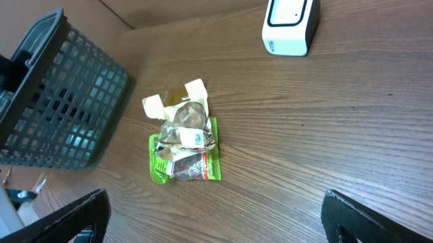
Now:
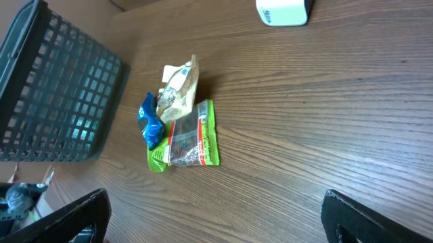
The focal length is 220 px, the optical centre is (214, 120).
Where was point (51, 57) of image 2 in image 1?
[64, 67]
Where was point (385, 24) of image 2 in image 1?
[375, 61]
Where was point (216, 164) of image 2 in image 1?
[218, 179]
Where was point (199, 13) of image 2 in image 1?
[207, 37]
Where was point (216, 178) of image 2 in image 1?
[216, 192]
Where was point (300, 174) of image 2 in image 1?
[297, 191]
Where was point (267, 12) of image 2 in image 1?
[271, 42]
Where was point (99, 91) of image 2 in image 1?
[104, 102]
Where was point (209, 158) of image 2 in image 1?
[212, 173]
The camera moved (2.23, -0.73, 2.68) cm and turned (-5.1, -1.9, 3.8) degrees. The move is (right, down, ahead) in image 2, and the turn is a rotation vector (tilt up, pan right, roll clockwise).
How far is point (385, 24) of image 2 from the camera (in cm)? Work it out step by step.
Match in image 1: (375, 61)
Lens distortion: small
Without the rotation = (375, 61) rotated by (5.1, 1.9, -3.8) degrees = (387, 26)
Disparity in x = 387 − 385 = 2 px, too small to triangulate
Depth ≈ 31.8 cm
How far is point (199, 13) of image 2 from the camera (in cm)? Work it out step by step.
Match in image 1: (207, 37)
Lens distortion: small
Without the rotation = (207, 37) rotated by (5.1, 1.9, -3.8) degrees = (208, 14)
Disparity in x = 208 − 199 = 9 px, too small to triangulate
Depth ≈ 58.8 cm
